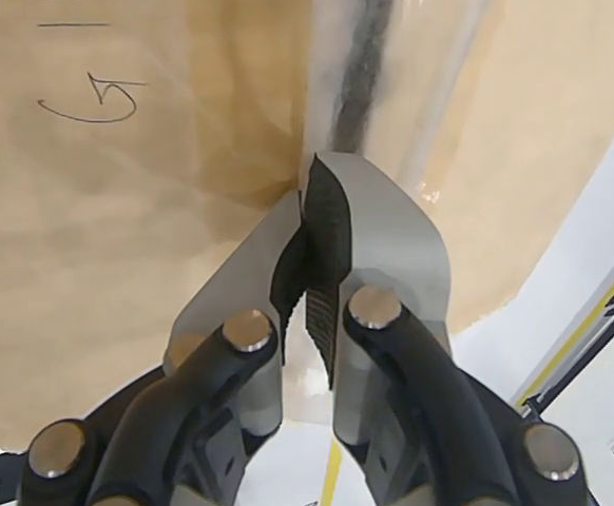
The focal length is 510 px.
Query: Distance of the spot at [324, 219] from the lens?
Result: I'd estimate 0.108 m.
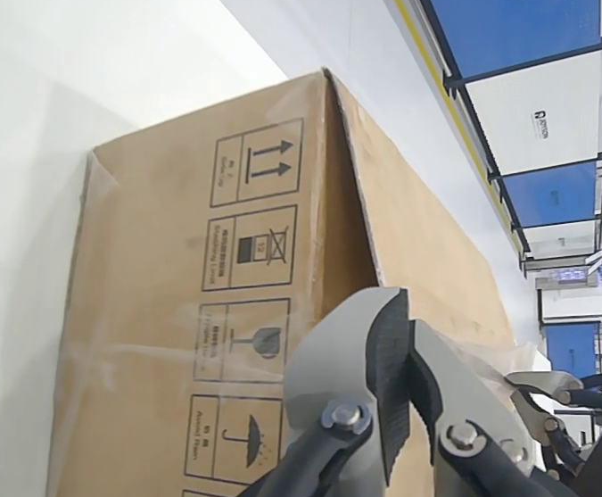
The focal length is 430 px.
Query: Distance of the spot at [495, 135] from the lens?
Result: I'd estimate 3.411 m.
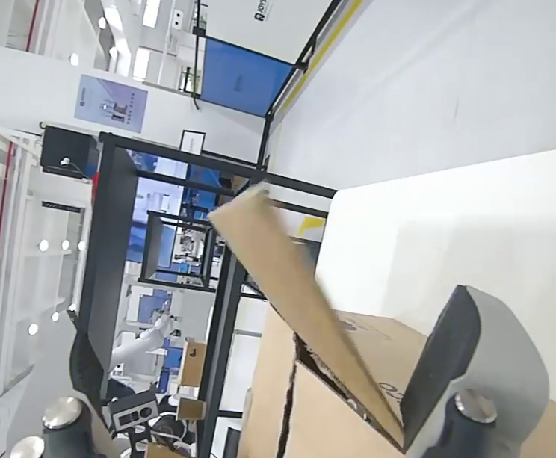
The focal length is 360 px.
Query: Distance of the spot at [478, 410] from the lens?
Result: I'd estimate 0.066 m.
